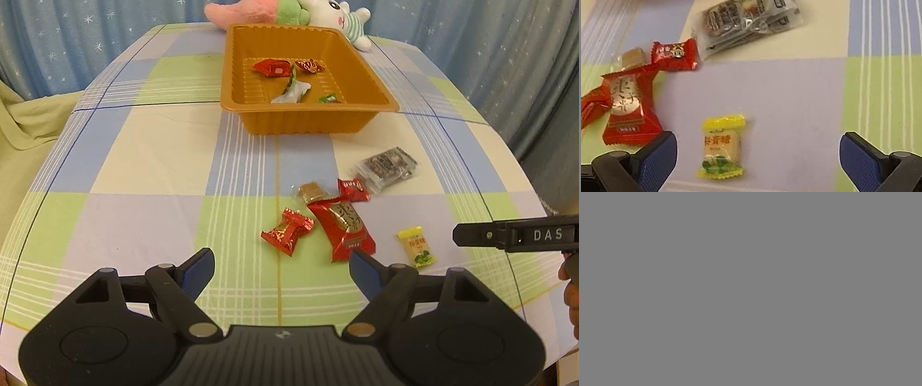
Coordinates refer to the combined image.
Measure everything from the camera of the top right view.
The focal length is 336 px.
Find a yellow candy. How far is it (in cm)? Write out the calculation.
Pixel: (721, 146)
Endpoints: (703, 145), (741, 147)
Span in the image = √((741 - 703)² + (147 - 145)²) = 38 px
Actual span ≈ 2.5 cm
Depth = focal length · actual span / span in the image = 336 · 2.5 / 38 = 22.1 cm
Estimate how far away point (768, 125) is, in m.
0.23
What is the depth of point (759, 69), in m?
0.25
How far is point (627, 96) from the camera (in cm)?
23.7
